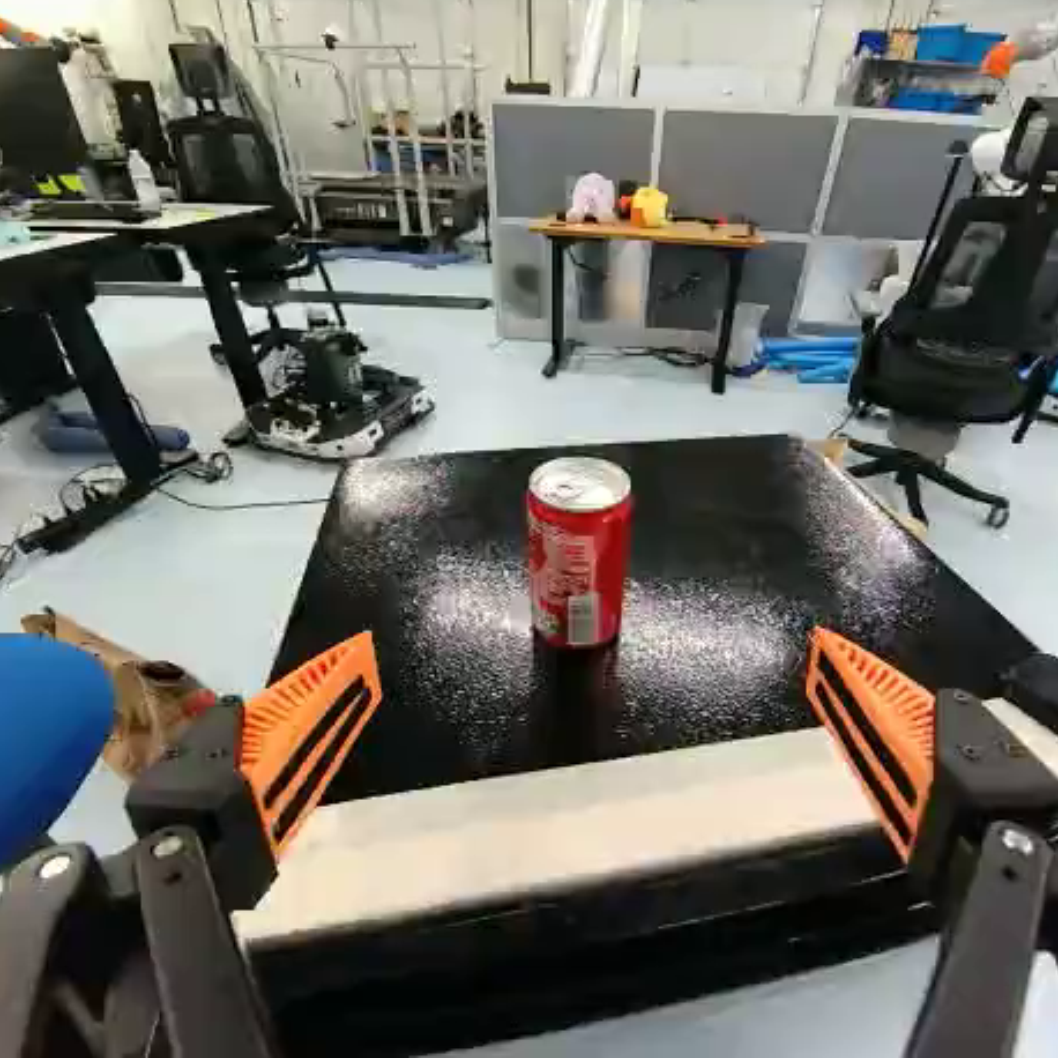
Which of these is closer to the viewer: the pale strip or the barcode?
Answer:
pale strip
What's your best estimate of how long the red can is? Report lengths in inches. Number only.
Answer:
4.4
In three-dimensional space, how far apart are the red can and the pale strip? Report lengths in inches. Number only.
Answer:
5.3
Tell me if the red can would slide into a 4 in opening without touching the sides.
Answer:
yes
